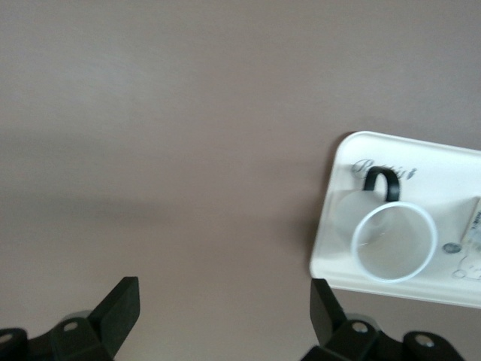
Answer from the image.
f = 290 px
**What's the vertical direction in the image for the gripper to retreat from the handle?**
down

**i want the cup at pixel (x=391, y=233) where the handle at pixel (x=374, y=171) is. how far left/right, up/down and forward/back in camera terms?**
left 4.0 cm, up 8.3 cm, back 3.5 cm

